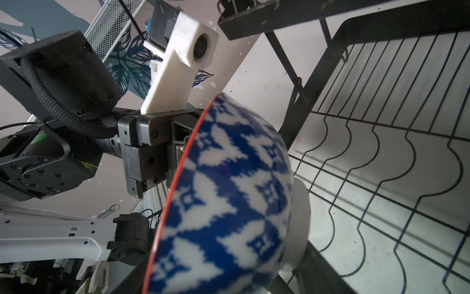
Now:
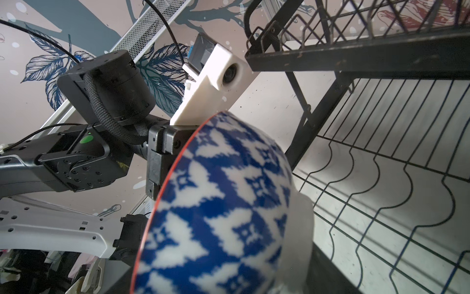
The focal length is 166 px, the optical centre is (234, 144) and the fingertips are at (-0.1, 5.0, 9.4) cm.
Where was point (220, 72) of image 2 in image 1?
[189, 45]
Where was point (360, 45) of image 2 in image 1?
out of view
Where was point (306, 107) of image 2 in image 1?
[296, 81]
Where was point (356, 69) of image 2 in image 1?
[345, 11]
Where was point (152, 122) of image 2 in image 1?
[120, 114]
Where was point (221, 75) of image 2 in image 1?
[190, 49]
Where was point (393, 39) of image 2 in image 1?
out of view
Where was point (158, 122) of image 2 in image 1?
[127, 113]
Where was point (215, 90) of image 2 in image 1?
[186, 67]
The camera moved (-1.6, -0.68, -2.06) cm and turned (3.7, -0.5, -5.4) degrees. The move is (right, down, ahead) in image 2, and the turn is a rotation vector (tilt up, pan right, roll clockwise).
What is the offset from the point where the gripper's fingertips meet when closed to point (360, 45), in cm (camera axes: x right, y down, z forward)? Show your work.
In image 1: out of view, so can't triangulate
Depth ≈ 9.5 cm
Right of the camera ≈ 7.3 cm
Down from the camera ≈ -5.4 cm
Offset = (right, down, depth) − fingertips = (7.3, -5.4, 9.5) − (-0.1, 5.0, 9.4) = (7.4, -10.4, 0.1) cm
Between the fingers? no
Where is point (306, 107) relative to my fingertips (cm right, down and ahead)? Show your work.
In image 1: (296, 81)
Lens distortion: small
Without the rotation = (296, 81) rotated by (-3.7, 0.5, 5.4) degrees = (301, 99)
Disparity in y = 99 − 107 = -8 px, too small to triangulate
Depth ≈ 27.8 cm
Right of the camera ≈ 12.1 cm
Down from the camera ≈ -5.8 cm
Offset = (right, down, depth) − fingertips = (12.1, -5.8, 27.8) − (-0.1, 5.0, 9.4) = (12.2, -10.8, 18.4) cm
Between the fingers? no
